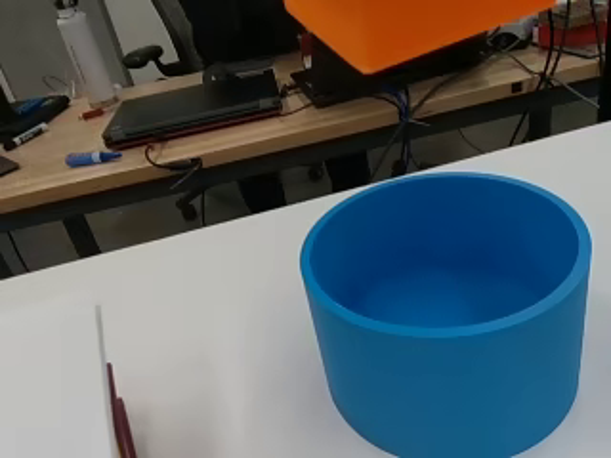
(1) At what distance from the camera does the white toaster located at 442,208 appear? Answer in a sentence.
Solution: There isn't a white toaster in this view.
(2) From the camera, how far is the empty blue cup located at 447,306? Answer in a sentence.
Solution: From the viewpoint of this photo, the empty blue cup located at 447,306 is 432 mm away.
